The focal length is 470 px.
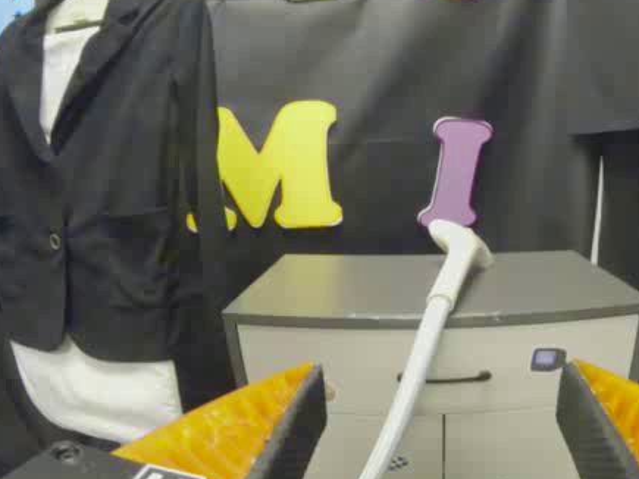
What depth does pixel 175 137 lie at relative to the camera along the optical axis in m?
0.642

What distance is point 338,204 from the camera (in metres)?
1.055

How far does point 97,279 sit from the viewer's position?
0.615 meters

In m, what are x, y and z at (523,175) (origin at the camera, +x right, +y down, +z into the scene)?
(0.461, -0.164, 0.997)

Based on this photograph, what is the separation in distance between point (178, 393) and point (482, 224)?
2.630 feet

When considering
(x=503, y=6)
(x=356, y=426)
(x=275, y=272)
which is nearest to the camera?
(x=356, y=426)

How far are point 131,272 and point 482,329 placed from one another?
0.456 meters

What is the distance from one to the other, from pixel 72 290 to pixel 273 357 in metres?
0.325

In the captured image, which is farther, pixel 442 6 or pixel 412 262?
pixel 442 6

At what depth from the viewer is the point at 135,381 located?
0.622 meters

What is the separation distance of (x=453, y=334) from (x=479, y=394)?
0.099 metres

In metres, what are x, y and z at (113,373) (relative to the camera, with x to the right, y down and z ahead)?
(-0.316, 0.229, 0.623)

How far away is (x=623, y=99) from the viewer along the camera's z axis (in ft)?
2.357

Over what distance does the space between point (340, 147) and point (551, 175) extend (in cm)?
48.2

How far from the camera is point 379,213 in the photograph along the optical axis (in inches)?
41.70

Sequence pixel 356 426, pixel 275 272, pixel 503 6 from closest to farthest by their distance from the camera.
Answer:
pixel 356 426 < pixel 275 272 < pixel 503 6

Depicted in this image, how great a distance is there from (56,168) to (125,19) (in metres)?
0.271

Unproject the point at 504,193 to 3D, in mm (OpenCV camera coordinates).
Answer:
(426, -120, 1034)

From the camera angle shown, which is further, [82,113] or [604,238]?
[604,238]

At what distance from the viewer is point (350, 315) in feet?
1.736

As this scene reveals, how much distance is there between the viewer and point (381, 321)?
1.690ft

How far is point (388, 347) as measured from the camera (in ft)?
1.704

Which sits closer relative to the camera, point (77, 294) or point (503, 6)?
point (77, 294)
